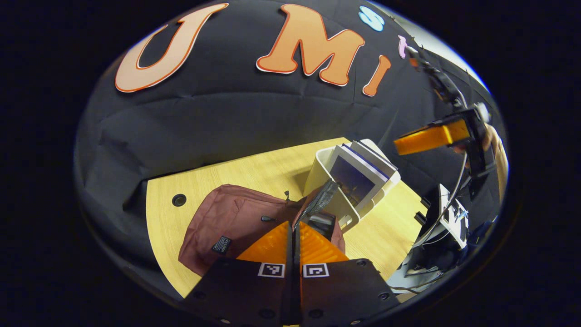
### What depth would a depth sensor at the camera report for the point at column 278, row 122?
19.1 in

### Say the depth of the point at column 175, row 196.
13.8 in

### How far back from the lens is the point at column 319, row 177?
15.7 in

### Depth of the point at column 233, row 220 from the viewer?
10.7 in

### what depth is the point at column 342, row 260 at
2.8 in

### What's the distance to the point at column 232, row 219 from the camera position?
10.7 in

### What is the direct line distance between the point at column 278, row 122 and the point at column 175, row 196?
17.9 in

### please estimate depth for the point at column 373, row 184
11.4 in

